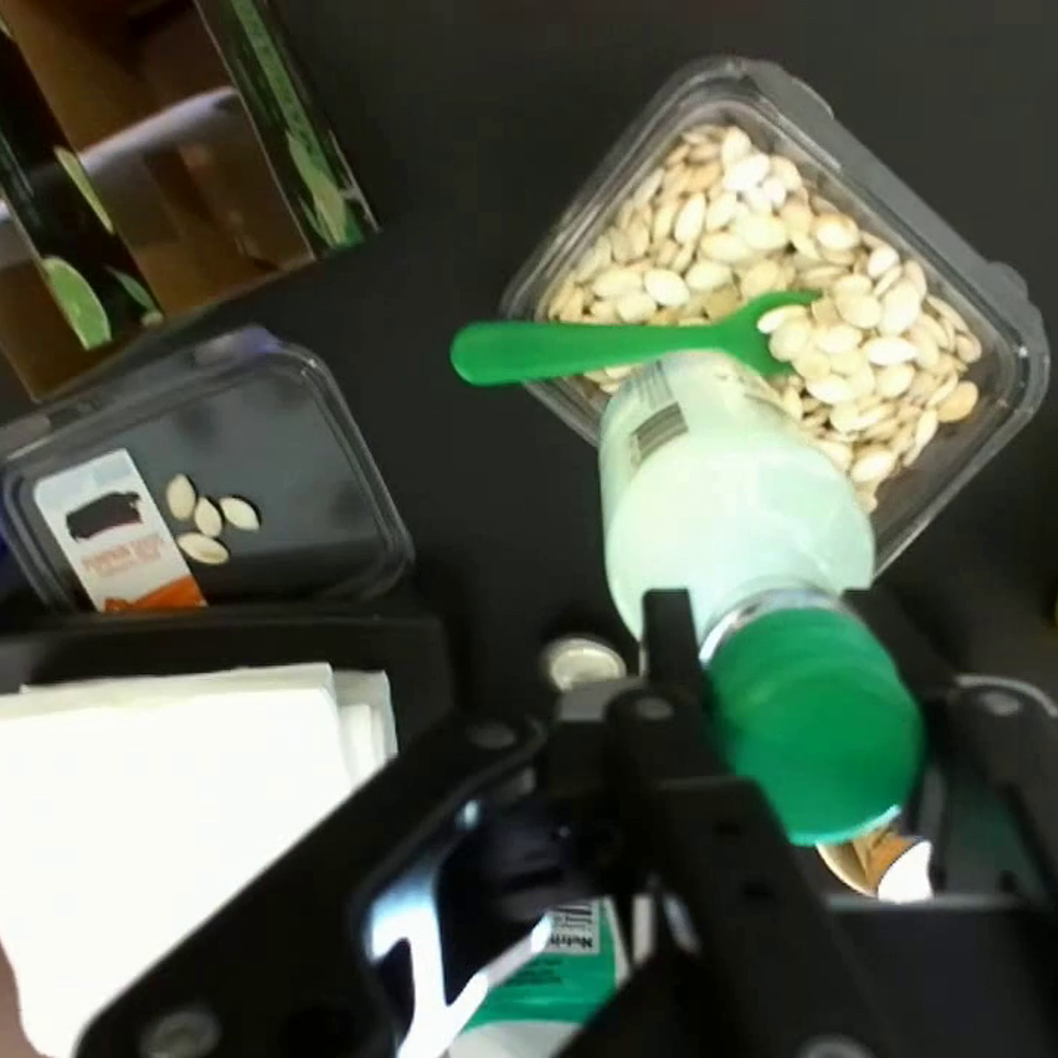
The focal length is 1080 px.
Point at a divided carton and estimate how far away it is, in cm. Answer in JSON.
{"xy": [293, 134], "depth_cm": 38.2}
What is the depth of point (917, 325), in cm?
41.7
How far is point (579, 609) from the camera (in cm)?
51.8
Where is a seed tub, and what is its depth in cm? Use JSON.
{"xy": [917, 207], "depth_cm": 39.2}
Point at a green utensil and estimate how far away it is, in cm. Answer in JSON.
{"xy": [585, 350], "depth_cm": 40.0}
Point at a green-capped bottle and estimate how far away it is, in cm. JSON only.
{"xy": [735, 500], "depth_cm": 18.7}
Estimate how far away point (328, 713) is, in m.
0.429
